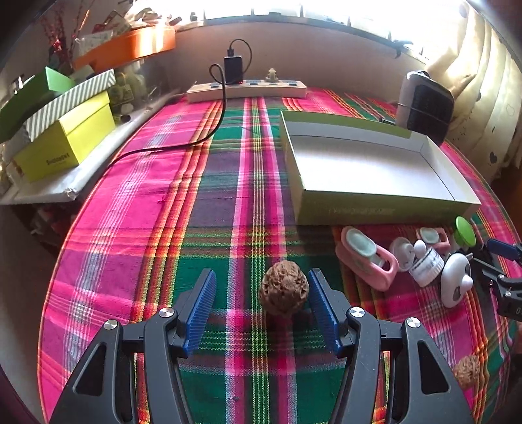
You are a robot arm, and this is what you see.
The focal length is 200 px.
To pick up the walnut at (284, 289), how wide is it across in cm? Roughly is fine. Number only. 3
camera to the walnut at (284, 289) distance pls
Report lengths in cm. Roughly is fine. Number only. 9
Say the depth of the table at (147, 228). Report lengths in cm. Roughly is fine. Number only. 15
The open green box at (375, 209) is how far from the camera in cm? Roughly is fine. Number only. 14
